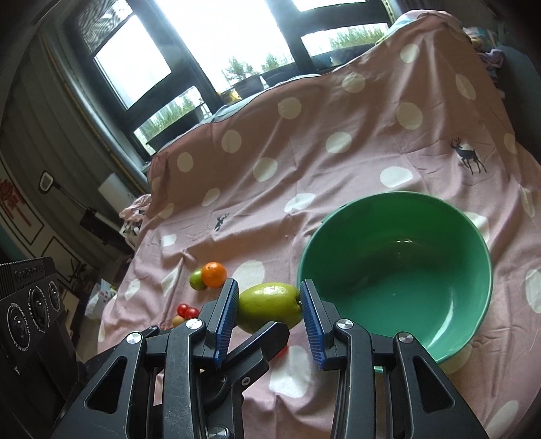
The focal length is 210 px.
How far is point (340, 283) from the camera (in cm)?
25.1
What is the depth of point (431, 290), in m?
0.188
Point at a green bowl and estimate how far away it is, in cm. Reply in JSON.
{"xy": [399, 261], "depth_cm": 23.6}
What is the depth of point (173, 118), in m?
1.145
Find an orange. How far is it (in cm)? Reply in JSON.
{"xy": [213, 273], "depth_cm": 34.2}
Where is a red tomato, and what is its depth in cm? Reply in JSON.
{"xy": [181, 310], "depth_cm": 33.2}
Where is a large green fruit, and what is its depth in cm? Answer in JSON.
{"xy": [267, 302], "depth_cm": 11.6}
